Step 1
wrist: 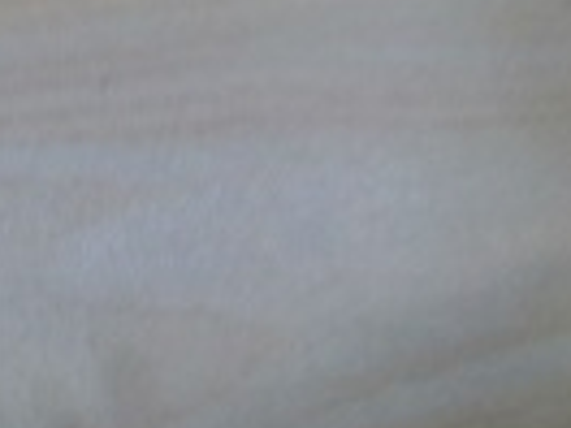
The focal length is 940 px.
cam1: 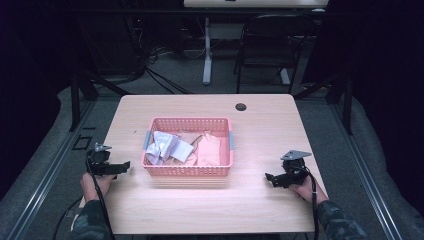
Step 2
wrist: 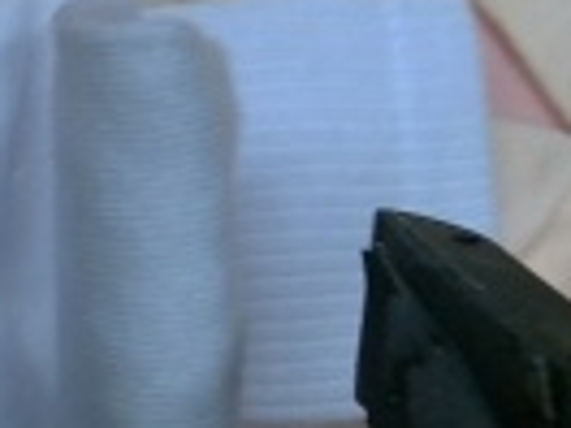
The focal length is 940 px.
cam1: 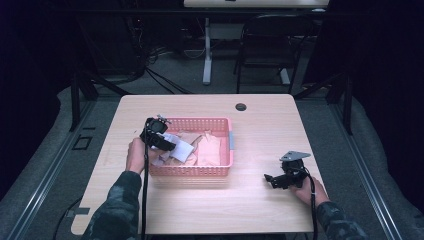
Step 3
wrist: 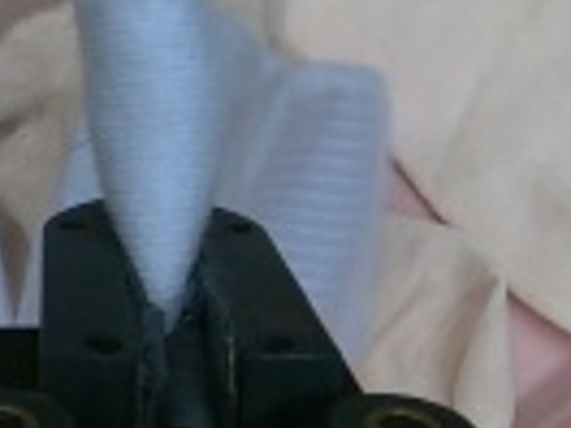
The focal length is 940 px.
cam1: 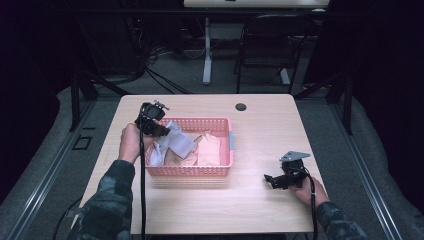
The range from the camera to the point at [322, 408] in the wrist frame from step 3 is 8cm.
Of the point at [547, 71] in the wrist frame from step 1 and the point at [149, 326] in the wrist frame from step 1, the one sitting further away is the point at [547, 71] in the wrist frame from step 1.
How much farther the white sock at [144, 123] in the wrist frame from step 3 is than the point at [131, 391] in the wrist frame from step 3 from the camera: 3cm.
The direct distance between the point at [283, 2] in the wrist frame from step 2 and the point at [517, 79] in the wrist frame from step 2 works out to 6cm.
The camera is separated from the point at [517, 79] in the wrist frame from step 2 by 20cm.
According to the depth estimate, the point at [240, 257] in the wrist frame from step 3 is 11cm from the camera.
